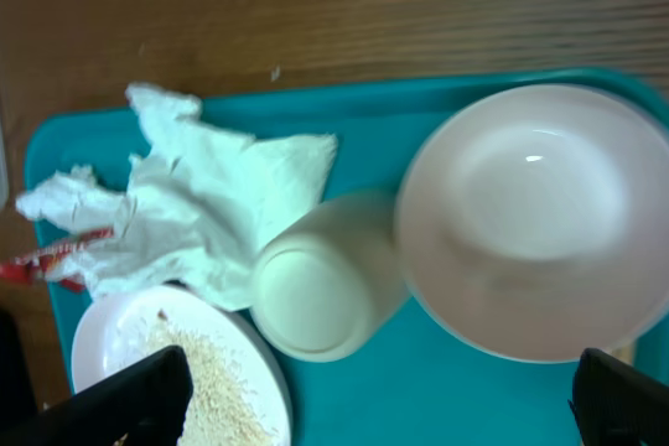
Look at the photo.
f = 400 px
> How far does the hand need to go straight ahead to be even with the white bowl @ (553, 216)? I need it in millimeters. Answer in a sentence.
In the pointing direction, the distance still to close between the jaws and the white bowl @ (553, 216) is 119 millimeters.
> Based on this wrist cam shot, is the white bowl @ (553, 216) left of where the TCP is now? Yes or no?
no
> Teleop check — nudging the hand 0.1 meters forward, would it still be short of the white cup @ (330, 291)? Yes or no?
no
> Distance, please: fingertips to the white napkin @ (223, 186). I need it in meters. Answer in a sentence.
The gap from the gripper tips to the white napkin @ (223, 186) is around 0.186 meters.
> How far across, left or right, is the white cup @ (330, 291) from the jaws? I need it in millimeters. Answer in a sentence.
To be in line with the white cup @ (330, 291), the fingertips should slide 20 millimeters to the left.
